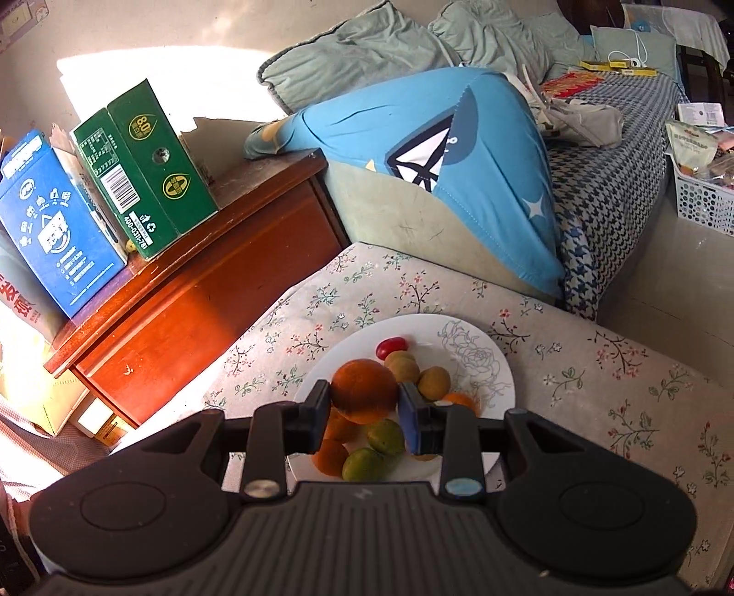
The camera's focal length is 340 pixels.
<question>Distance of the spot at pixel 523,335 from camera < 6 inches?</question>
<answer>nope</answer>
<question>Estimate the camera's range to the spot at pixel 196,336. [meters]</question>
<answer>Approximately 0.439 meters.</answer>
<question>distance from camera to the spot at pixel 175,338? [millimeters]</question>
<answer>Depth: 421 millimeters.</answer>
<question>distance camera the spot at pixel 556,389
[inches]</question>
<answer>Approximately 9.2 inches.</answer>
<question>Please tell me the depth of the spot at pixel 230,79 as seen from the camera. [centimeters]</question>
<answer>The camera is 64.8 centimeters from the spot at pixel 230,79.</answer>
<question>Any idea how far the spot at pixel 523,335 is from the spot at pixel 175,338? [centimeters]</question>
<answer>It comes to 42.6 centimeters.</answer>
